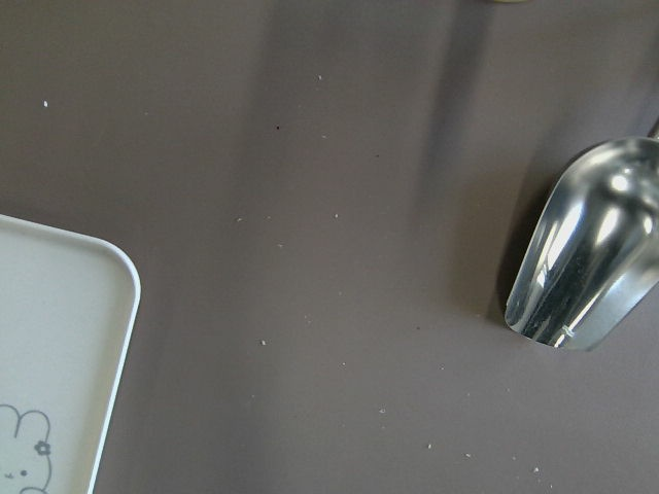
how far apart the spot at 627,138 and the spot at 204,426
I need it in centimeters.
34.0 centimeters.
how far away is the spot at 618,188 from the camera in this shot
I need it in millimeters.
306 millimeters.
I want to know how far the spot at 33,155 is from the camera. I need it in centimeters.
30.7 centimeters.
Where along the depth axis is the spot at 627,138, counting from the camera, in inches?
12.2 inches.
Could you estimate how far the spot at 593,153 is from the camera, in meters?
0.311 meters.
